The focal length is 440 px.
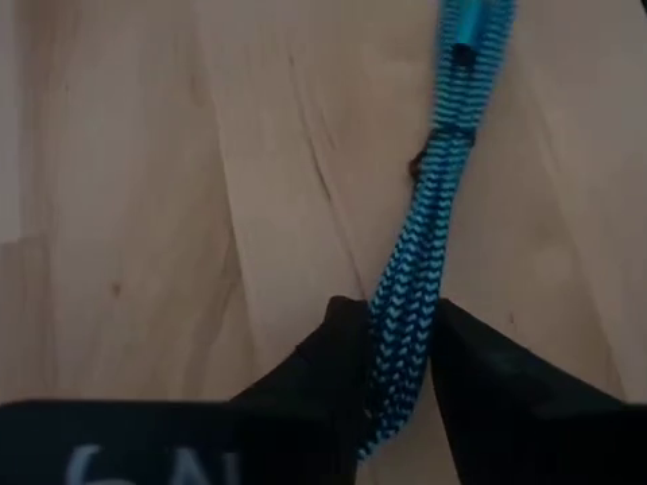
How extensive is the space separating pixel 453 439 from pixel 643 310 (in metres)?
0.07

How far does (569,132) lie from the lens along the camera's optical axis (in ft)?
0.42

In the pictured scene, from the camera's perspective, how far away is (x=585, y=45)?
137mm

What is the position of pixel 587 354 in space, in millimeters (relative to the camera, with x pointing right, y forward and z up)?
(71, 110, -30)

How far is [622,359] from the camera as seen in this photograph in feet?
0.36

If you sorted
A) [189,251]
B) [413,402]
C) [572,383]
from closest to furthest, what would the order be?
[572,383] < [413,402] < [189,251]

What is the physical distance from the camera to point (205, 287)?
0.375 feet

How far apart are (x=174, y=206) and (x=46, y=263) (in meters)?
0.03

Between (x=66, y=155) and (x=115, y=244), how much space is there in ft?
0.10

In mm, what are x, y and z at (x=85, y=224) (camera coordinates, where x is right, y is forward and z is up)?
(-61, 119, 5)

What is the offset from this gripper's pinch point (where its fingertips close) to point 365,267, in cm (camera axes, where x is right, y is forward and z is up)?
(-0.9, 0.8, 1.3)

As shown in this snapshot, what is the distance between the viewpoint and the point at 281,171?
0.404ft

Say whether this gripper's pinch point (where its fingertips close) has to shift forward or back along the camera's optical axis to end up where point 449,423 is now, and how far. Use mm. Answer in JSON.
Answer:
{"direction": "back", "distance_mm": 20}

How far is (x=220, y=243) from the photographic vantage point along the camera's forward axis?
0.386ft

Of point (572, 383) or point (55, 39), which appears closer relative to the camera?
point (572, 383)

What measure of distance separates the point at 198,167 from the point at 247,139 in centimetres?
1.5

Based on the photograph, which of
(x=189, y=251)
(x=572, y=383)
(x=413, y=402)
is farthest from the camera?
(x=189, y=251)

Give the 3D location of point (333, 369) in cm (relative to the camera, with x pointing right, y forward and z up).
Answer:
(0.2, 6.9, -2.0)

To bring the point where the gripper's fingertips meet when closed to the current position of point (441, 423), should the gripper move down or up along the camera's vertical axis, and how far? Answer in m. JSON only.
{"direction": "down", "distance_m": 0.024}

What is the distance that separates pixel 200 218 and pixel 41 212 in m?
0.04

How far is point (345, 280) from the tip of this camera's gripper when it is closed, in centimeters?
1.9

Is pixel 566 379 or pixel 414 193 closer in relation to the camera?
pixel 566 379

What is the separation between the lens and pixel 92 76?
130 millimetres

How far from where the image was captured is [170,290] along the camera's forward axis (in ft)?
0.38

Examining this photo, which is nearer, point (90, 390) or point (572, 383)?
point (572, 383)

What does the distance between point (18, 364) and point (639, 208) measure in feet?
0.56

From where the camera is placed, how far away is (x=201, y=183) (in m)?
0.12
